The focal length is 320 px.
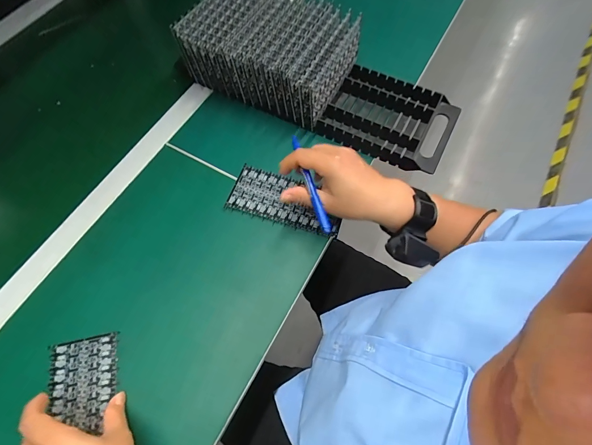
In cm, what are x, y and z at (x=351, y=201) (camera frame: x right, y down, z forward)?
(6.5, -2.4, 37.5)

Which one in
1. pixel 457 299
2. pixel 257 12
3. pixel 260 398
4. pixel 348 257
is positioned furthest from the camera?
pixel 348 257

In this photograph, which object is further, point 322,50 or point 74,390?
point 322,50

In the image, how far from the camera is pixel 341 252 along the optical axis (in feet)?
2.318

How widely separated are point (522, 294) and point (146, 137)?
1.806ft

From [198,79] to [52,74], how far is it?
302mm

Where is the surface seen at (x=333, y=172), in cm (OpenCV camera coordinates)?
(4.2, -5.7, 36.1)

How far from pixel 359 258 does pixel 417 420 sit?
1.611 feet

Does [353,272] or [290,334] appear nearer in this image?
[353,272]

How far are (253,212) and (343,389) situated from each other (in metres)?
0.251

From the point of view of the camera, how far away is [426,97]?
0.505 m

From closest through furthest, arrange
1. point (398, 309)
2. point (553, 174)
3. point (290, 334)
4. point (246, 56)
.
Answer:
point (398, 309) < point (246, 56) < point (290, 334) < point (553, 174)

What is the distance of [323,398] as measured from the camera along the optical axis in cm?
33.3

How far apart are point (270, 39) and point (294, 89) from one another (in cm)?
8.2

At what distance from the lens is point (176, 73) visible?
0.561 metres

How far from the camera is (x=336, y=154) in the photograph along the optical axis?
14.14 inches

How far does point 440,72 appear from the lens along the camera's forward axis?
1.146 m

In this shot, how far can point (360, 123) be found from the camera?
1.606ft

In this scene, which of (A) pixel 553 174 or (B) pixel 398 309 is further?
(A) pixel 553 174

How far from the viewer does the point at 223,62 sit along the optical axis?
0.463 m

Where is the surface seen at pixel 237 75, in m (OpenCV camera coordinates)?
(-0.086, -0.217, 0.472)

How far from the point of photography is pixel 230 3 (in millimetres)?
497

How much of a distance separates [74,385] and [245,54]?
46.2 cm
